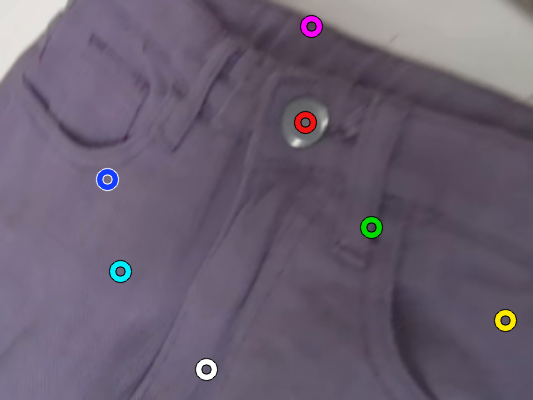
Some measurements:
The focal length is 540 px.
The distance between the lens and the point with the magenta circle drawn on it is 22.9 centimeters.
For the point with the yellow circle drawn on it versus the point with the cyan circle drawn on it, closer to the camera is the point with the yellow circle drawn on it.
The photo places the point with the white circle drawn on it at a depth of 21.1 centimeters.
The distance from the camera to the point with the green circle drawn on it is 19.2 centimeters.
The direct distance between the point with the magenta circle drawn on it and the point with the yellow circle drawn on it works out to 12.9 centimeters.
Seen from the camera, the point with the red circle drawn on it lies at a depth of 20.3 centimeters.
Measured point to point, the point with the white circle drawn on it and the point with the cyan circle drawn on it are 6.2 centimeters apart.
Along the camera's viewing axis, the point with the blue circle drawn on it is 25.2 centimeters out.
